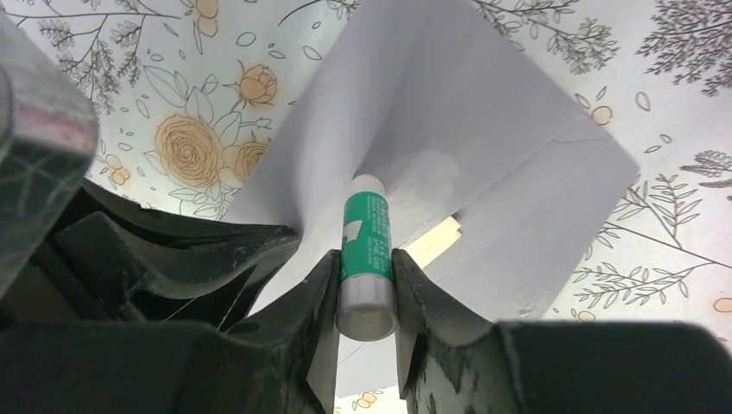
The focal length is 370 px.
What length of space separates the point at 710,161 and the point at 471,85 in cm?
9.7

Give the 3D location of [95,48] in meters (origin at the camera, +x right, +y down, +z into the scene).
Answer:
(-0.135, -0.080, 0.181)

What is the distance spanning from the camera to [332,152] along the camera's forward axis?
17.6 centimetres

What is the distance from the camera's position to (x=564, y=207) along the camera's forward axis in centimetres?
16.4

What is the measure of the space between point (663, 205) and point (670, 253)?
2.4cm

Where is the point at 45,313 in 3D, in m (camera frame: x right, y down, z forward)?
(-0.062, 0.020, 0.071)

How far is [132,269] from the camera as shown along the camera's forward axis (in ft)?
0.262

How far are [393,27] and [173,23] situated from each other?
101 mm

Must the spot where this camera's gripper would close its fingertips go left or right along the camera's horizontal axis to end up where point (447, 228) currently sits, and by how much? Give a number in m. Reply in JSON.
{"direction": "right", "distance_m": 0.038}

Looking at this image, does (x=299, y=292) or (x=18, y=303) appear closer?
(x=18, y=303)

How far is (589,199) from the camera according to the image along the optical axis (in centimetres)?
16.0

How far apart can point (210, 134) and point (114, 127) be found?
0.191ft

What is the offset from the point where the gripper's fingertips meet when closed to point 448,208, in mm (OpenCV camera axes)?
(38, -20, 26)

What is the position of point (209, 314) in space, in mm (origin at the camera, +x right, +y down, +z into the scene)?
(-63, 40, 145)

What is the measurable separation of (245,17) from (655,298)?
0.224 m

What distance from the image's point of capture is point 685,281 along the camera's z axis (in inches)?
6.52

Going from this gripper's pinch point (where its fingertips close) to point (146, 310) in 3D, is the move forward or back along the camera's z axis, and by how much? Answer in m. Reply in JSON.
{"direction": "back", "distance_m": 0.049}

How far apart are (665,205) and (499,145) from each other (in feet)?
0.240

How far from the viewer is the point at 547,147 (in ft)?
0.507

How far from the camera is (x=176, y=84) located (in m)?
0.179

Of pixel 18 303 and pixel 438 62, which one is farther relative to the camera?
pixel 438 62

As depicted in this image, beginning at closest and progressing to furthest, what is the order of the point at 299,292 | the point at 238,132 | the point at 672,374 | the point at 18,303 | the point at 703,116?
the point at 672,374 → the point at 18,303 → the point at 299,292 → the point at 703,116 → the point at 238,132

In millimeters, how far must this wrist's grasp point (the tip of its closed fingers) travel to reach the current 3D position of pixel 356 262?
24

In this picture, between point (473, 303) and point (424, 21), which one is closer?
point (424, 21)

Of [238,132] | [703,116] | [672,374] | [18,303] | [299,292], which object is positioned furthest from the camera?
[238,132]

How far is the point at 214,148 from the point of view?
7.48 inches

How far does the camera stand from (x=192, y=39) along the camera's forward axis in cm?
16.8
